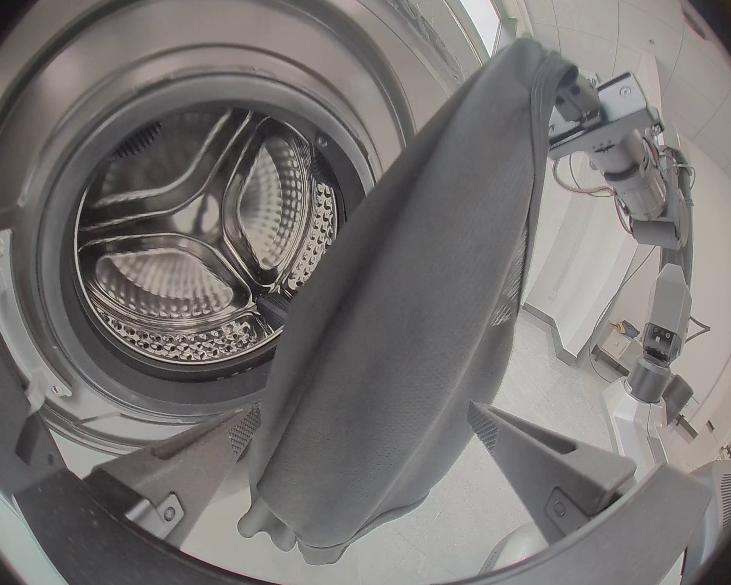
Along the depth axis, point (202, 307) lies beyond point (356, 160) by 22.4 centimetres.
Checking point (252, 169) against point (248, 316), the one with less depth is point (252, 169).
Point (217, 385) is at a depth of 22.5 centimetres.
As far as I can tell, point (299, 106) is 12.0 centimetres from the camera.
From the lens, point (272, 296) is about 50.3 centimetres away.
